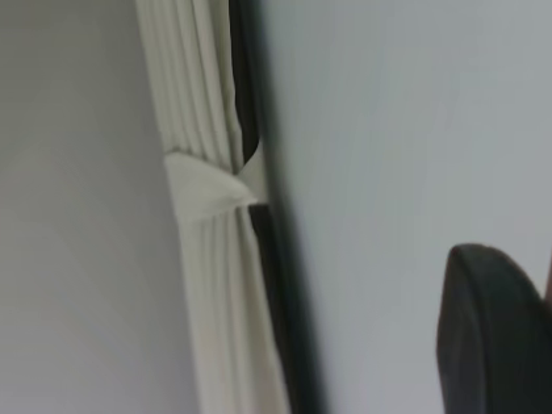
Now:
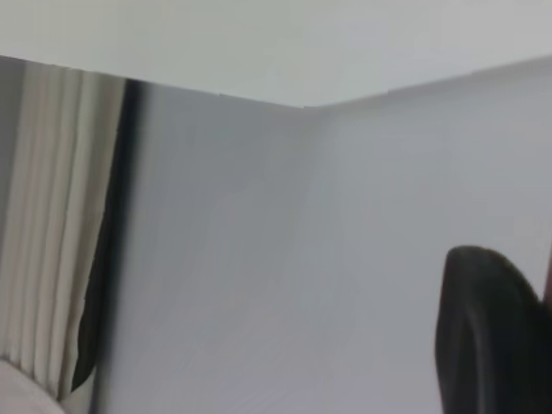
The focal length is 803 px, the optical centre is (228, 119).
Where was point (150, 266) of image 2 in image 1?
[286, 21]
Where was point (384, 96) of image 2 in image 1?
out of view
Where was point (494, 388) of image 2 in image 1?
on the gripper
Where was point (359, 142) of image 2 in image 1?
out of view
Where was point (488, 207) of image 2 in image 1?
out of view
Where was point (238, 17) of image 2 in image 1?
out of view
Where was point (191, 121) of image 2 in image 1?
out of view
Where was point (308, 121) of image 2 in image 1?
out of view
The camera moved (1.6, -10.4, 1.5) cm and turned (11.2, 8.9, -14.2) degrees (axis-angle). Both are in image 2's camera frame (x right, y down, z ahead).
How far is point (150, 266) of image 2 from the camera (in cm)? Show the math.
Same point in image 1: (286, 21)
Lens distortion: small
With the camera's turn undone = (286, 21) rotated by (-11.2, -8.9, 14.2) degrees = (165, 179)
Shift in y = 179 - 266 = -87 px
Pixels from centre = 179 - 119 = 60 px
Depth = (focal length * move down - pixels from centre * move ahead) / shift = (803 * (-10.4) - 60 * 1.5) / (-87) = (-8351.2 - 90) / (-87) = -8441.2 / (-87) = 97.0 cm
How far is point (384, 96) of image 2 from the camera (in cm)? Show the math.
Same point in image 1: out of view, so can't triangulate
Estimated depth ~ 58.1 cm
